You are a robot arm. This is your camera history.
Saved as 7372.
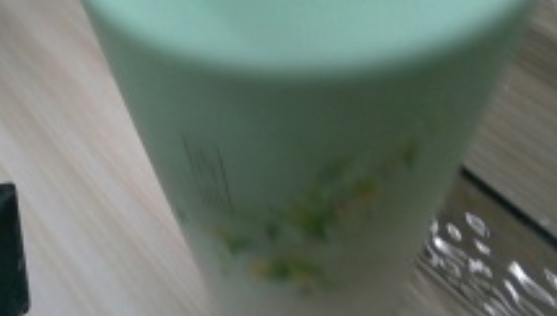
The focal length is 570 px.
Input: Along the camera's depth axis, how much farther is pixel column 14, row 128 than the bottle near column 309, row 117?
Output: ~204 mm
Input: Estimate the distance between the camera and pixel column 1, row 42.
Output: ~329 mm
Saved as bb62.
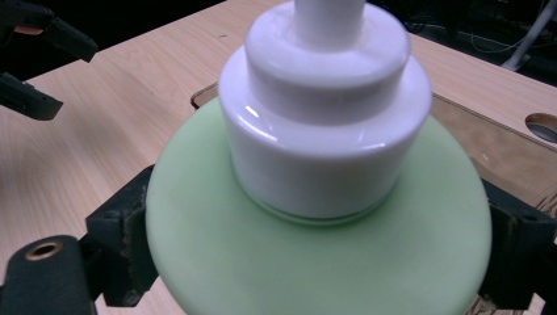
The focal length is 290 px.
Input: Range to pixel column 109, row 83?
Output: ~404 mm
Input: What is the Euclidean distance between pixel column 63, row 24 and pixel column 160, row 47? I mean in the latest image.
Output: ~187 mm
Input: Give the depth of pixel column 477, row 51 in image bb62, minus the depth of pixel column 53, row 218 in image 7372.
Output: 1273 mm
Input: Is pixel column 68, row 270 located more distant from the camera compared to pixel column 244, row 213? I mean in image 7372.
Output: yes
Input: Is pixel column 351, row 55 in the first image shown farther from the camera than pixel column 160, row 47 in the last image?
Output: no
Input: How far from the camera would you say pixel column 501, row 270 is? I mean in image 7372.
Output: ~243 mm
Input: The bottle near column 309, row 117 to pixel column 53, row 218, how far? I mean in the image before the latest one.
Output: ~210 mm
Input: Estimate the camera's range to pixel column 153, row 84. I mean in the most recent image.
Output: ~398 mm
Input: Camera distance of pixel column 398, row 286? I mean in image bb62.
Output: ~50 mm
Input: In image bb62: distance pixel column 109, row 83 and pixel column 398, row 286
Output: ~458 mm
